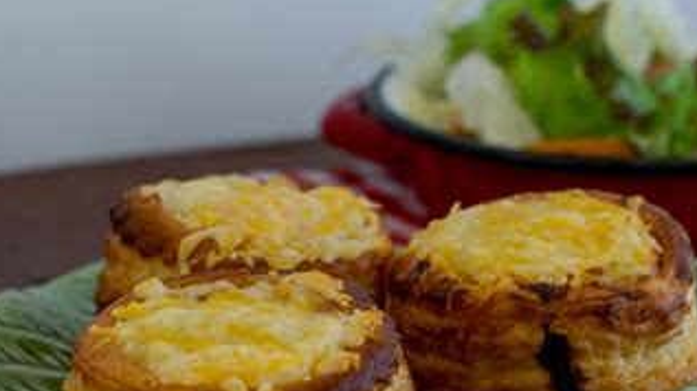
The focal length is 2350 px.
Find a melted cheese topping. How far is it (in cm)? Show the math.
Position in the image: (245, 332)
Opposite edges: (95, 330), (377, 330)
Apparent size = 377 - 95 = 282 px
Physical size ~ 7.1 cm
Depth = focal length * physical size / apparent size = 2350 * 7.1 / 282 = 59.2 cm
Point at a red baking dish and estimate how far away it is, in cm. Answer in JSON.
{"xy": [680, 187], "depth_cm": 83.2}
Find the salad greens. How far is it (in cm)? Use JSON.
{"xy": [636, 77], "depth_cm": 89.6}
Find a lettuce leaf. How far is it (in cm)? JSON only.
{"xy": [506, 25], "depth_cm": 92.9}
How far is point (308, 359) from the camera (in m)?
0.583
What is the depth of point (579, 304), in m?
0.632
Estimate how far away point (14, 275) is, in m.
0.856
